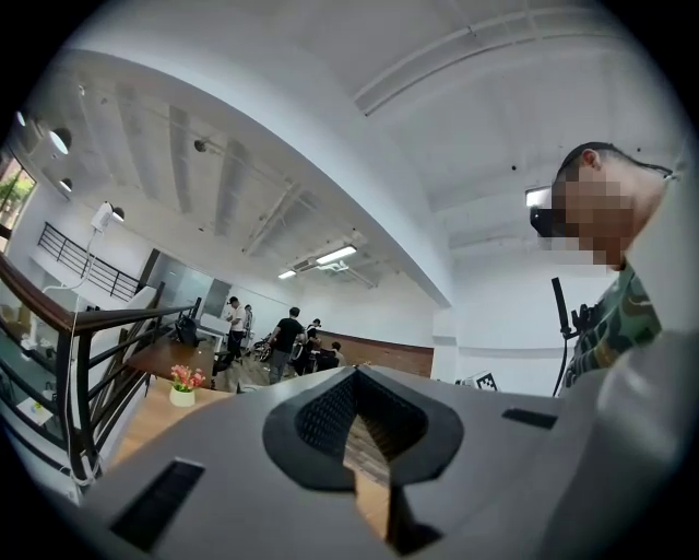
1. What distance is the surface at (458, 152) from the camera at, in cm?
around 146.0 centimeters
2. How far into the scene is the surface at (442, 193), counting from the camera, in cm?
around 204.4 centimeters
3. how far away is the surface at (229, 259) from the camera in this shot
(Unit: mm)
around 5103 millimeters
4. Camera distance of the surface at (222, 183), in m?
around 2.563 meters
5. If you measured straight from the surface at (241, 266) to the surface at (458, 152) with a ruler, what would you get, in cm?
around 662.5 centimeters
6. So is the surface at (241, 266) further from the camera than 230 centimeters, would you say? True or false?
true
